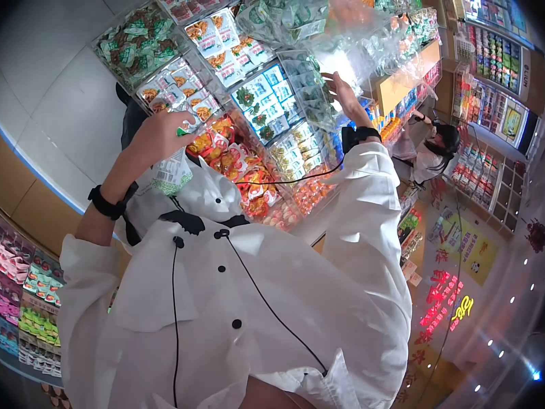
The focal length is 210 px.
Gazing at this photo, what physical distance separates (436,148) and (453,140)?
16.9cm

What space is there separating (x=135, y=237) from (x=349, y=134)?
511 mm

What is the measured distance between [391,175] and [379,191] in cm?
4.8

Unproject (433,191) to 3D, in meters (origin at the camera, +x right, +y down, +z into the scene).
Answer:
(2.341, -0.182, 2.353)

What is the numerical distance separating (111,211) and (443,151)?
1.714m

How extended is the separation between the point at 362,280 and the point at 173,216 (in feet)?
0.990

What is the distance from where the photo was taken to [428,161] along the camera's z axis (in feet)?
4.022

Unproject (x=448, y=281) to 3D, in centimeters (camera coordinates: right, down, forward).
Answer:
(345.1, 149.8, 276.7)

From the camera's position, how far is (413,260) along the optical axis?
2.309 metres

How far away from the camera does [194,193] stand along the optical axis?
0.388m

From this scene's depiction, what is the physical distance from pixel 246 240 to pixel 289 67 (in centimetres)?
52.7

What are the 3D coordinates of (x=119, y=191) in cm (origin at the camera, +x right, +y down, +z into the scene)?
(-22.8, -1.9, 25.0)

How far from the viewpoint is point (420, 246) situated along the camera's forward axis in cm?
231.1

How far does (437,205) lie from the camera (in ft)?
7.592

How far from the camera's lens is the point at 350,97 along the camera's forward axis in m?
0.435

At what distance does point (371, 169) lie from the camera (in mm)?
355

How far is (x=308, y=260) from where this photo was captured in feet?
1.052

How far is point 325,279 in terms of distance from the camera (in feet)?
0.912
